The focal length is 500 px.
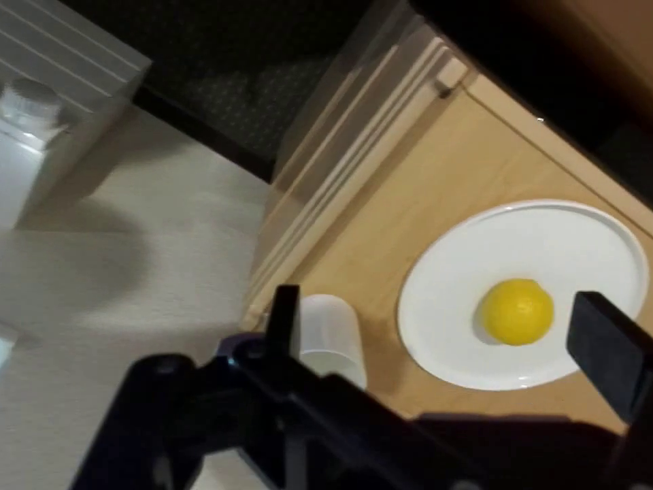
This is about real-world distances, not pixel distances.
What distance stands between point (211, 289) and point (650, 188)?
2.625 ft

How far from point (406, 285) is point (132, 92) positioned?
0.72 metres

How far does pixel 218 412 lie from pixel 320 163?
1.905 ft

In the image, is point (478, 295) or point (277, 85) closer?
point (478, 295)

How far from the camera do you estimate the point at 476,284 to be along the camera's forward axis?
0.54m

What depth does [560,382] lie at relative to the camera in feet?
2.08

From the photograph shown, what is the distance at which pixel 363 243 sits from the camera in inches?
20.44

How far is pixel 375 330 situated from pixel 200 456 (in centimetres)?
48.3

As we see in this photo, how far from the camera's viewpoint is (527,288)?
19.81 inches

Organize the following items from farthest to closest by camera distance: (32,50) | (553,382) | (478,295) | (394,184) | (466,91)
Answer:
(32,50) → (553,382) → (478,295) → (394,184) → (466,91)

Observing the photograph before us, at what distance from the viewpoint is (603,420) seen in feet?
2.22

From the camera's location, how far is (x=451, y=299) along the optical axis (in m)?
0.55

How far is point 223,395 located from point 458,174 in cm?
40.2

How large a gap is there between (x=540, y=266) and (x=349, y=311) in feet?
0.69

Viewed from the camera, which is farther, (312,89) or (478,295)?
(312,89)

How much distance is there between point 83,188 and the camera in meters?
0.80

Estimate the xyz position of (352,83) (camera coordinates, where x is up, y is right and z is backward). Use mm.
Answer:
(245, 40, -757)

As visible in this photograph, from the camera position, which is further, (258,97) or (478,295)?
(258,97)

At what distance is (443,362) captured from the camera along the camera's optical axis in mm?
594

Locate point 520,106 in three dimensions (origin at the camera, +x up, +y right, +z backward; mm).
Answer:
(122, 171, -434)

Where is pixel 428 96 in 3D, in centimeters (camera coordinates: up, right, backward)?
(13.7, 9.5, -45.7)

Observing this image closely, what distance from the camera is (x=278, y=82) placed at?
45.10 inches

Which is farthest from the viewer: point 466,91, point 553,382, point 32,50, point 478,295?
point 32,50
